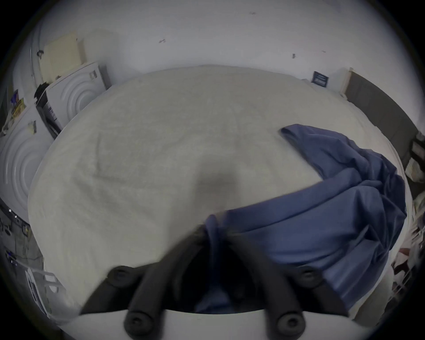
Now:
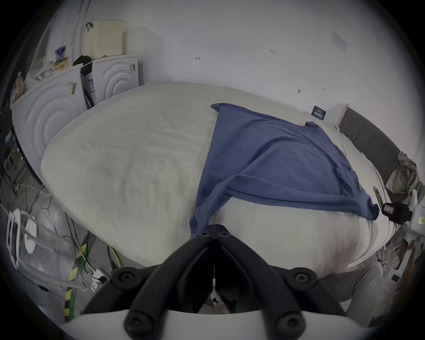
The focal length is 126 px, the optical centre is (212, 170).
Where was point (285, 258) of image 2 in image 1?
out of view
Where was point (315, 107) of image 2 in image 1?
[316, 73]
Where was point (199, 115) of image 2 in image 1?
[139, 128]
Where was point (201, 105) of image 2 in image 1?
[150, 104]
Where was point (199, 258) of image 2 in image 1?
on the gripper
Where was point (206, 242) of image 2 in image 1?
on the gripper
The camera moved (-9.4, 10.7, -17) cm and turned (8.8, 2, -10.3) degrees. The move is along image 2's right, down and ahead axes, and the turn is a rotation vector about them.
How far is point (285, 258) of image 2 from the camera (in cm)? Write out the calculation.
Same point in image 1: out of view, so can't triangulate
Estimated depth ~ 13.5 cm
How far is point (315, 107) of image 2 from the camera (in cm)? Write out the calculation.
Same point in image 1: (316, 73)
Lens distortion: too large to triangulate
Estimated depth ~ 90.0 cm
